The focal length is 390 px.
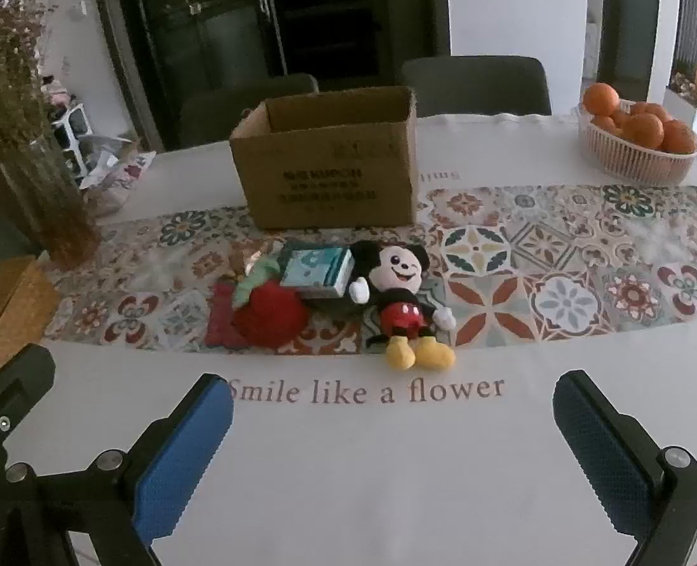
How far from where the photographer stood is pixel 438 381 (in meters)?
0.353

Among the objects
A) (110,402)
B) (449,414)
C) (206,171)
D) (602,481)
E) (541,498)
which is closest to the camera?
(602,481)

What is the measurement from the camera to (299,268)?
42.3 cm

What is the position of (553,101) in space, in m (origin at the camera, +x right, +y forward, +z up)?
(0.894, 1.430, 0.803)

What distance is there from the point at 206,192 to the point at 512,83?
0.711 meters

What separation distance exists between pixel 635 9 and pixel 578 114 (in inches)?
112.87

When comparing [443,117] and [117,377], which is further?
[443,117]

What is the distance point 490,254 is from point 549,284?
8.4cm

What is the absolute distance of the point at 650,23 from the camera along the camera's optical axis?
68.51 inches

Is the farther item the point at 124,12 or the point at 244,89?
the point at 124,12

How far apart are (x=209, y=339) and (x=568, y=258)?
0.440 m

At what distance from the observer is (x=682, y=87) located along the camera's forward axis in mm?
1592

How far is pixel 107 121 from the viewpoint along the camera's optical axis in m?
1.669

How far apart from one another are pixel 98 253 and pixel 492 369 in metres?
0.672

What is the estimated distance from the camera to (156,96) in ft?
5.557

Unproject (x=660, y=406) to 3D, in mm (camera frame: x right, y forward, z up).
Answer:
(294, 274, -126)

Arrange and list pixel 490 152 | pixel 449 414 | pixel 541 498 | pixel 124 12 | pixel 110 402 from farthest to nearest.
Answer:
pixel 124 12, pixel 490 152, pixel 110 402, pixel 449 414, pixel 541 498

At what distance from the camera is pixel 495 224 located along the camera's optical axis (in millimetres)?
496

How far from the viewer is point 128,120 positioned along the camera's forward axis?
1.669 metres

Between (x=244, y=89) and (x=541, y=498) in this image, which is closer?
(x=541, y=498)

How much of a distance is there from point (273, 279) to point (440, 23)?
4.481 feet

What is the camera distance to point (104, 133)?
171.6 centimetres

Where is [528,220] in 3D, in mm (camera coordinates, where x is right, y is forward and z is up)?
(244, 489, 84)
